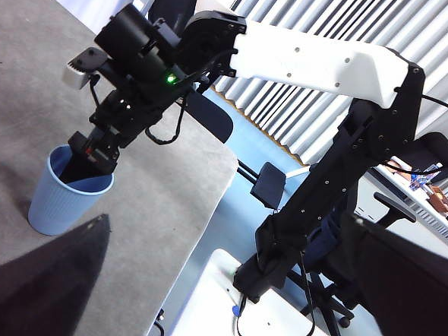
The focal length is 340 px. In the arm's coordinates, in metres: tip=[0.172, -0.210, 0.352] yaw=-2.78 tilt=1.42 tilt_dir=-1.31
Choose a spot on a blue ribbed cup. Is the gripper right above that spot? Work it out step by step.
Blue ribbed cup: at (58, 203)
Spot straight below the gripper: below the picture
Gap right in the picture ≈ -0.070 m
Gap up in the picture ≈ 0.230 m
Picture right, in the arm's axes = (cos(yaw), sin(yaw)) = (cos(-2.78), sin(-2.78)) = (-0.935, -0.354)
Picture up, in the arm's axes = (-sin(yaw), cos(yaw)) = (0.354, -0.935)
Move = gap right × picture right + gap up × picture up = -0.070 × (-0.935, -0.354) + 0.230 × (0.354, -0.935) = (0.147, -0.190) m
New position = tip + move = (0.172, -0.210) + (0.147, -0.190) = (0.319, -0.400) m
Distance to move = √(0.147² + (-0.190)²) = 0.240 m
Lined up (within 0.02 m)? 0.240 ≥ 0.02, so no
